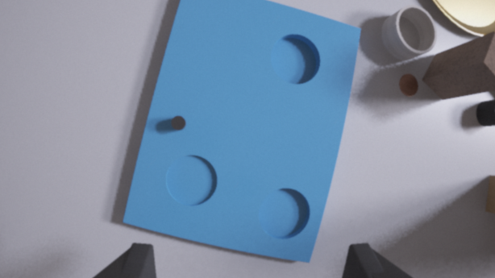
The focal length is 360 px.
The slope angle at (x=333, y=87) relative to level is 0 deg.
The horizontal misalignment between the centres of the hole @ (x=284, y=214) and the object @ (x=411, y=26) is 7.6 inches.
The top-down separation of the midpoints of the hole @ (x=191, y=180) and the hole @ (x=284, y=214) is 3.0 inches.
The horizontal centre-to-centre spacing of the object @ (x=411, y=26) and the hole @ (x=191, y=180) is 9.0 inches.
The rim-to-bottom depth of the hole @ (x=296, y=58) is 0.4 inches.
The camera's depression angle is 82 deg.
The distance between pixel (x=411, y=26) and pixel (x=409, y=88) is 2.3 inches.
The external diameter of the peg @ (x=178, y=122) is 0.4 inches.
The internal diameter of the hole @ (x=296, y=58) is 1.6 inches.
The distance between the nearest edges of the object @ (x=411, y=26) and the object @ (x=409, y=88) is 0.5 inches.
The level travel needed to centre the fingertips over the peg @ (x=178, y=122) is 2.7 inches.
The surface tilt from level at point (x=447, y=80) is 90 deg.
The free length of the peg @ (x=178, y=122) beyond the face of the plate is 0.5 inches.
